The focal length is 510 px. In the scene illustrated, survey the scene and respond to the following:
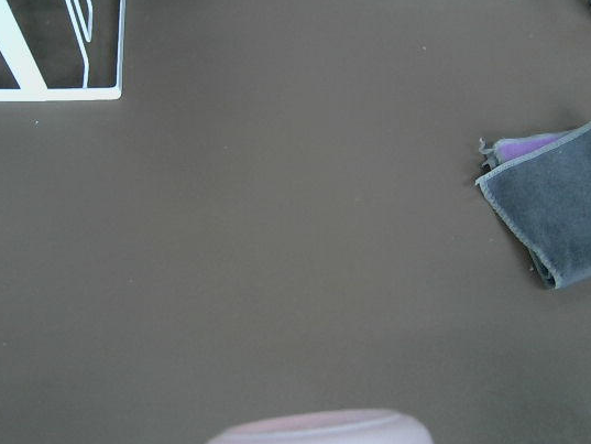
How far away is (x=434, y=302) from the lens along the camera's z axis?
0.389m

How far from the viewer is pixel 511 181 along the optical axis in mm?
430

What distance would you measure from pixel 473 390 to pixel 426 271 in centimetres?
8.9

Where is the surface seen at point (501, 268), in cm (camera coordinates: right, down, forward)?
(16.1, 3.6, 40.6)

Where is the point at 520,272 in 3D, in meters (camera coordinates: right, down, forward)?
(0.176, 0.039, 0.406)

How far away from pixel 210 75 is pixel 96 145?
0.117 metres

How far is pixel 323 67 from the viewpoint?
1.516ft

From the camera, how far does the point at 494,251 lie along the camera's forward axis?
411mm

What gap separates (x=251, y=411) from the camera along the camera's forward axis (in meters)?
0.343

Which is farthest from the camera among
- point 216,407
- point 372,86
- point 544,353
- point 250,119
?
point 372,86

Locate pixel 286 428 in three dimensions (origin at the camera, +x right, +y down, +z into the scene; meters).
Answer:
(-0.002, 0.046, 0.116)

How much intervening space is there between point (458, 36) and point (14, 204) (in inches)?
16.69

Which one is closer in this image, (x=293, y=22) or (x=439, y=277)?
(x=439, y=277)

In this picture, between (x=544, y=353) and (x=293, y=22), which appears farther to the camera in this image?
(x=293, y=22)

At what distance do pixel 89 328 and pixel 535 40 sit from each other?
483mm

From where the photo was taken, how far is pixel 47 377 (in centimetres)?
33.4

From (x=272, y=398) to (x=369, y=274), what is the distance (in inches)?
4.53

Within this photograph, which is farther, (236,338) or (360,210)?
(360,210)

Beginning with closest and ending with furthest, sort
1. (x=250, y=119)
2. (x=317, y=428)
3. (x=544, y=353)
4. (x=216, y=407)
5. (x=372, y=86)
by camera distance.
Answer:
1. (x=317, y=428)
2. (x=216, y=407)
3. (x=544, y=353)
4. (x=250, y=119)
5. (x=372, y=86)

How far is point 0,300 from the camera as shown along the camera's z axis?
1.143 ft

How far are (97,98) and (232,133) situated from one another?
0.385 ft

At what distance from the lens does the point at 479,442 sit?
1.161 feet

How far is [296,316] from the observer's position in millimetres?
371
